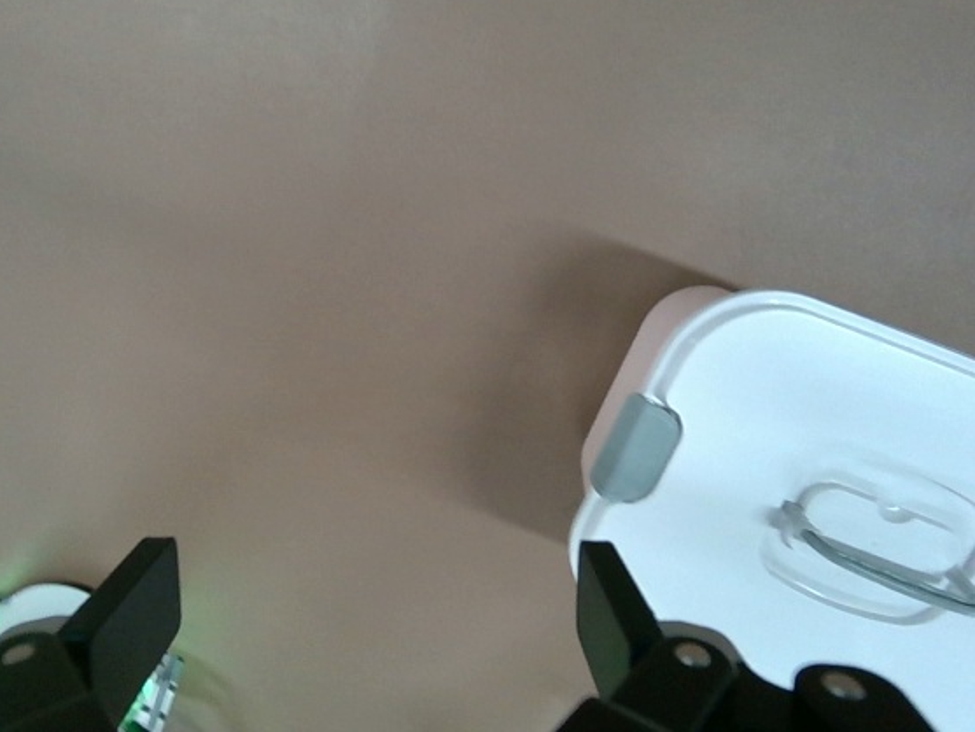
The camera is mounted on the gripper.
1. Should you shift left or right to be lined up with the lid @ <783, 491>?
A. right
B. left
A
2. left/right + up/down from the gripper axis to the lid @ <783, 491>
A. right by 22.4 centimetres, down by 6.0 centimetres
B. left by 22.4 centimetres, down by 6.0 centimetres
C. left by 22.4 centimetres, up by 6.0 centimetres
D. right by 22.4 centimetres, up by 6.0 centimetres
A
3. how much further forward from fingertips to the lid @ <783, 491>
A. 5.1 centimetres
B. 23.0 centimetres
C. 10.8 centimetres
B
